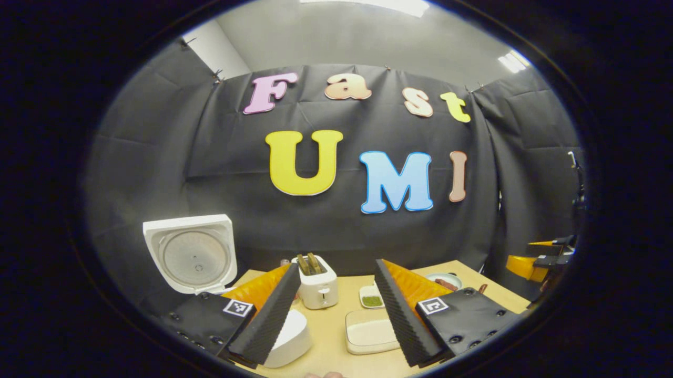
| distance from camera to the spot at pixel 375,121 | 30 inches. |
| distance from camera to the spot at pixel 333,298 | 20 inches. |
| distance from camera to the spot at pixel 372,279 | 29 inches. |
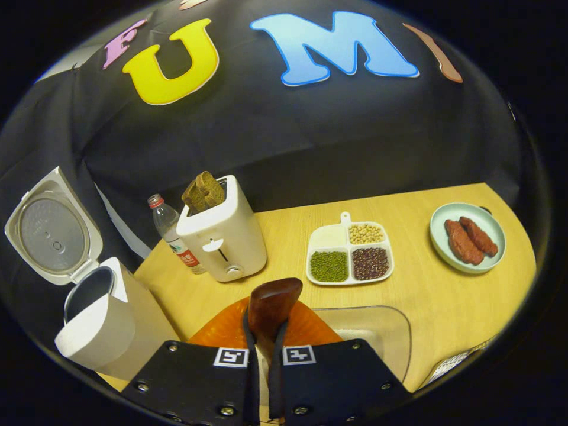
| distance from camera to the spot at pixel 371,244 | 13 inches. |
| distance from camera to the spot at pixel 276,215 | 21 inches. |
| distance from camera to the spot at pixel 145,144 | 18 inches. |
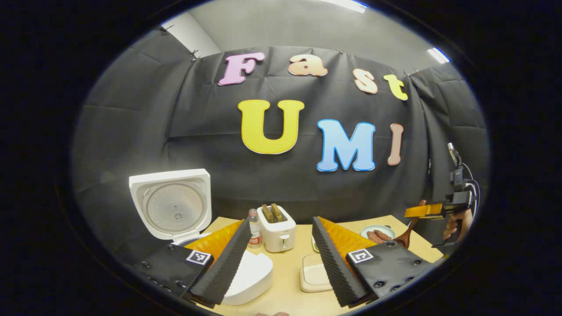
| distance from camera to the spot at pixel 331,115 | 28 inches. |
| distance from camera to the spot at pixel 178,165 | 29 inches. |
| distance from camera to the spot at pixel 383,103 | 27 inches. |
